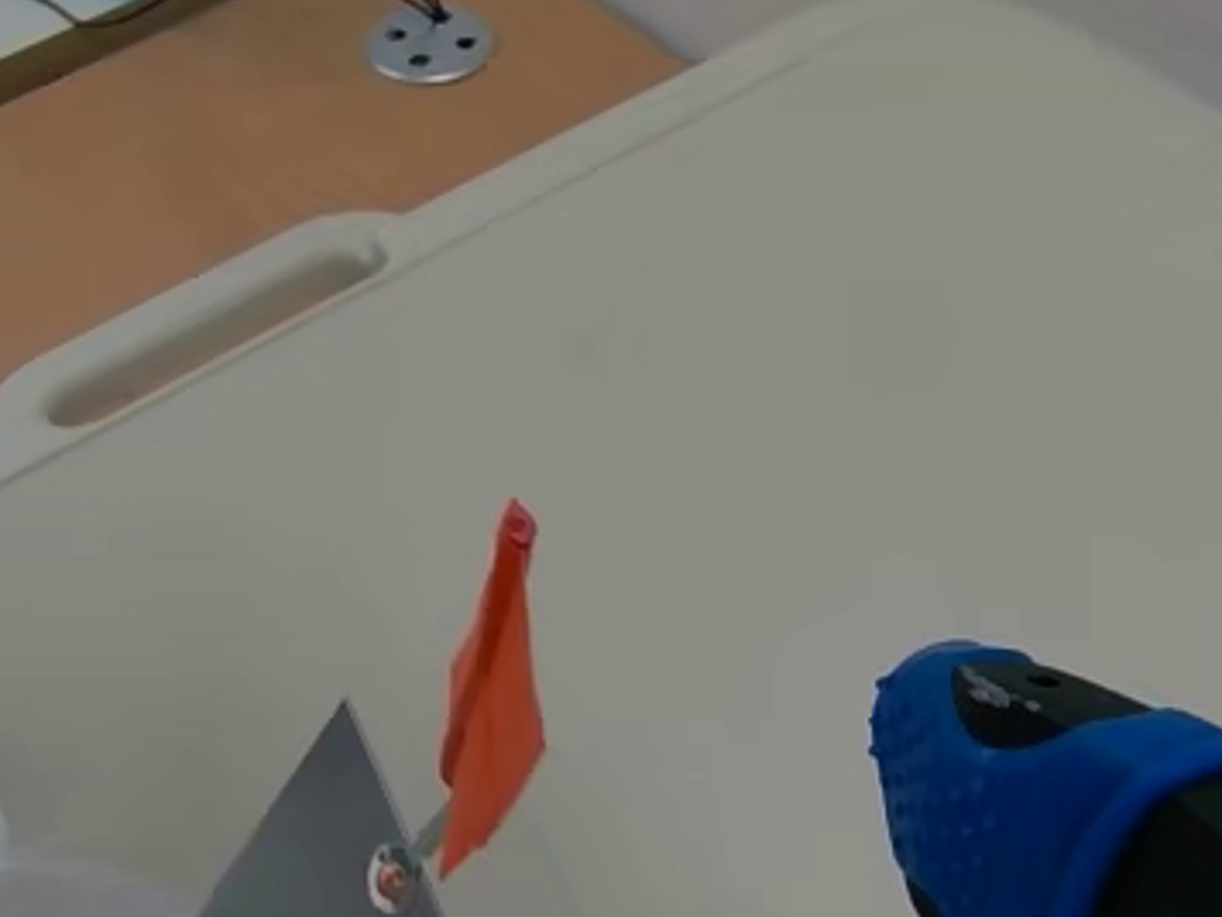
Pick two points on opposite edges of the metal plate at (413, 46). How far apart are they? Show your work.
Real size ~ 7.4 cm
Edge pixels: (365, 43), (492, 50)
Size in the image = sqrt((492 - 365)**2 + (50 - 43)**2) = 127 px
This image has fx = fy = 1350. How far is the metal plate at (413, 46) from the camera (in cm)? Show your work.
Distance = focal length * real size / size in the image = 1350 * 7.4 / 127 = 78.7 cm
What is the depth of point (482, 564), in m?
0.308
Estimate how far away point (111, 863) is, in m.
0.273
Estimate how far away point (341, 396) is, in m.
0.335
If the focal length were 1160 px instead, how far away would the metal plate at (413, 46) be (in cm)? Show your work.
Distance = focal length * real size / size in the image = 1160 * 7.4 / 127 = 67.6 cm
